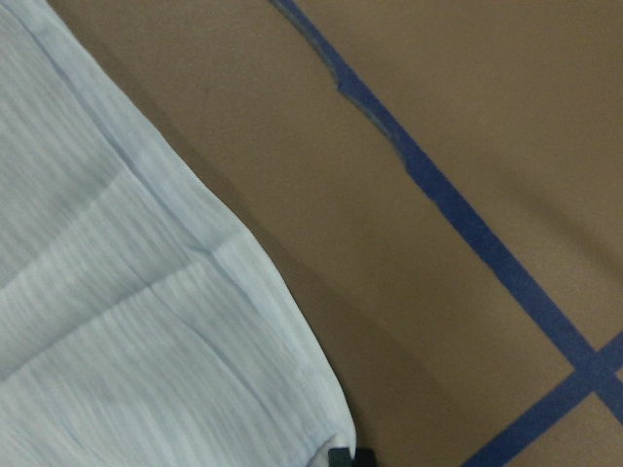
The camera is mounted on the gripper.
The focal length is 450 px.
please estimate depth for the spot at pixel (163, 291)

6.8 inches

Depth of the spot at pixel (258, 119) from the viewer?

6.9 inches

Could you tell me how far apart the spot at pixel (258, 119) and the spot at pixel (163, 291) really are?

3.0 inches

